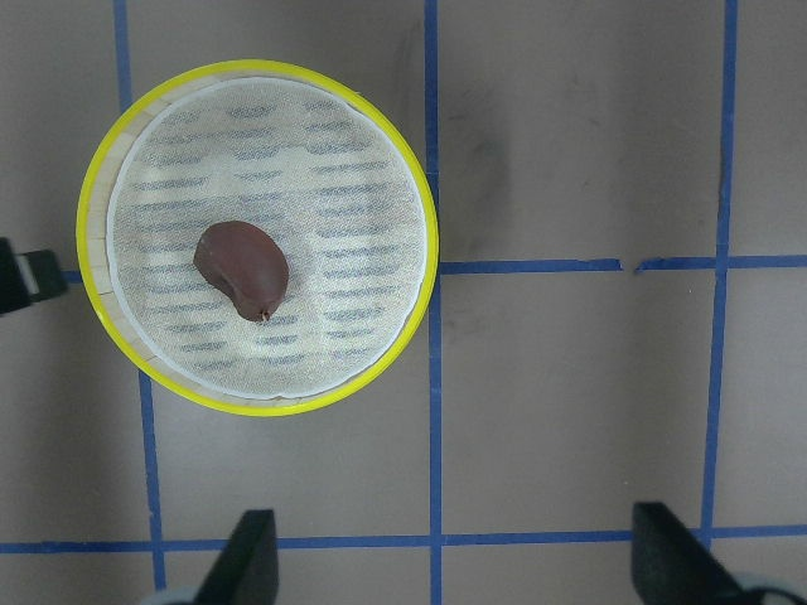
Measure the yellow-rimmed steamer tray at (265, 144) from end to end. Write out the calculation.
Real size ≈ 23.2 cm
Edges: (77, 238), (436, 238)
Apparent size = 436 - 77 = 359 px
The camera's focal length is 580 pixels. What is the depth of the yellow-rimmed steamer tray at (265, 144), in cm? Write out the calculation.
Distance = focal length * real size / apparent size = 580 * 23.2 / 359 = 37.5 cm
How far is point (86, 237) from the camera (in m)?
0.374
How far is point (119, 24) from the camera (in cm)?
45.1
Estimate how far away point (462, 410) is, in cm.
49.4
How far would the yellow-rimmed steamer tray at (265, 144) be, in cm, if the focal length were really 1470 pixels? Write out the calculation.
Distance = focal length * real size / apparent size = 1470 * 23.2 / 359 = 95.0 cm
